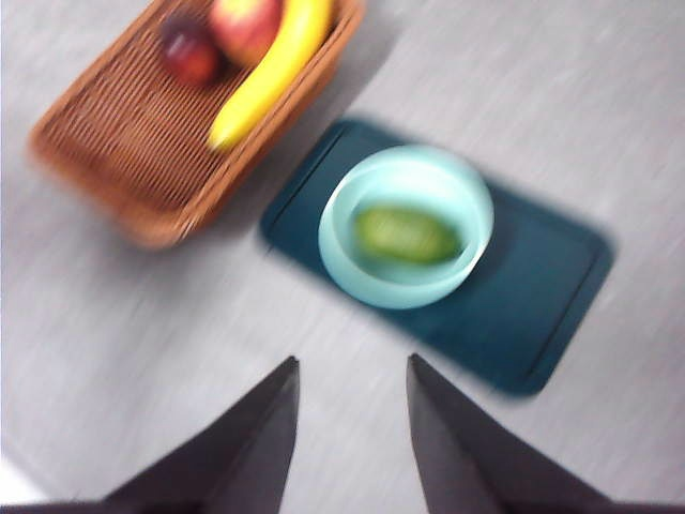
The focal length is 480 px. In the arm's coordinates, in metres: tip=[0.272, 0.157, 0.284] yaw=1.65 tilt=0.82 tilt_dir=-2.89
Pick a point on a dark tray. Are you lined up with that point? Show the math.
Dark tray: at (507, 326)
Spot straight below the gripper: (411, 443)
Gap right in the image: about 0.078 m
Gap up in the image: about 0.083 m
Image right, in the arm's axes = (cos(yaw), sin(yaw)) = (cos(1.65), sin(1.65)) = (-0.079, 0.997)
Image up, in the arm's axes = (-sin(yaw), cos(yaw)) = (-0.997, -0.079)
Move = gap right * image right + gap up * image up = 0.078 * (-0.079, 0.997) + 0.083 * (-0.997, -0.079) = (-0.089, 0.071) m
Goal = tip + move = (0.272, 0.157) + (-0.089, 0.071) = (0.183, 0.228) m
Distance to move = sqrt((-0.089)^2 + 0.071^2) = 0.114 m
Lined up (within 0.02 m)? 0.114 >= 0.02, so no
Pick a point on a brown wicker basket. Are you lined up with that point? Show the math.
Brown wicker basket: at (122, 136)
Spot straight below the gripper: (411, 443)
Gap right in the image: about -0.266 m
Gap up in the image: about 0.277 m
Image right, in the arm's axes = (cos(yaw), sin(yaw)) = (cos(1.65), sin(1.65)) = (-0.079, 0.997)
Image up, in the arm's axes = (-sin(yaw), cos(yaw)) = (-0.997, -0.079)
Move = gap right * image right + gap up * image up = -0.266 * (-0.079, 0.997) + 0.277 * (-0.997, -0.079) = (-0.255, -0.287) m
Goal = tip + move = (0.272, 0.157) + (-0.255, -0.287) = (0.017, -0.130) m
Distance to move = sqrt((-0.255)^2 + (-0.287)^2) = 0.384 m
Lined up (within 0.02 m)? 0.384 >= 0.02, so no
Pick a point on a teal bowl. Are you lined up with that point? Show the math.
Teal bowl: at (426, 179)
Spot straight below the gripper: (411, 443)
Gap right in the image: about 0.023 m
Gap up in the image: about 0.190 m
Image right, in the arm's axes = (cos(yaw), sin(yaw)) = (cos(1.65), sin(1.65)) = (-0.079, 0.997)
Image up, in the arm's axes = (-sin(yaw), cos(yaw)) = (-0.997, -0.079)
Move = gap right * image right + gap up * image up = 0.023 * (-0.079, 0.997) + 0.190 * (-0.997, -0.079) = (-0.191, 0.008) m
Goal = tip + move = (0.272, 0.157) + (-0.191, 0.008) = (0.081, 0.165) m
Distance to move = sqrt((-0.191)^2 + 0.008^2) = 0.191 m
Lined up (within 0.02 m)? 0.191 >= 0.02, so no
